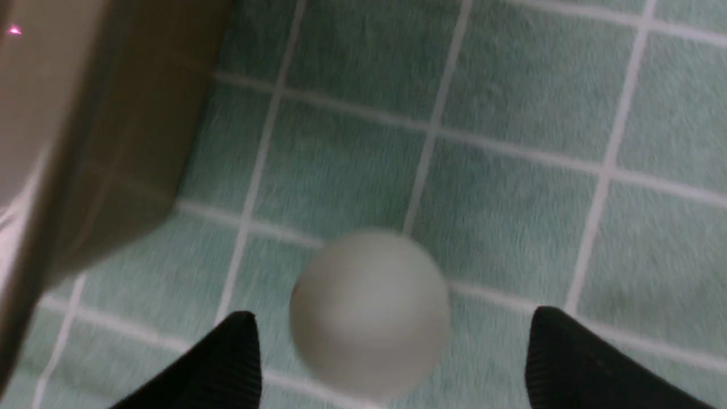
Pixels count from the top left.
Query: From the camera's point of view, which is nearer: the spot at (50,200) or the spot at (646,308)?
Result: the spot at (50,200)
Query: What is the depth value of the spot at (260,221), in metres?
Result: approx. 0.155 meters
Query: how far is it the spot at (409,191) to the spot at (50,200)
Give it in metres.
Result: approx. 0.098 meters
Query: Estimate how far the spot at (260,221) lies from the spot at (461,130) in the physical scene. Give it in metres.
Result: approx. 0.065 meters
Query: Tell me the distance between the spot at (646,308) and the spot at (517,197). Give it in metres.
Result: approx. 0.044 meters
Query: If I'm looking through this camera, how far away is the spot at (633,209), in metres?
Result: approx. 0.140 meters
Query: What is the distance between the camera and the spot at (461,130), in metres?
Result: approx. 0.147 meters
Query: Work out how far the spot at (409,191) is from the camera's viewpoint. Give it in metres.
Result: approx. 0.149 meters
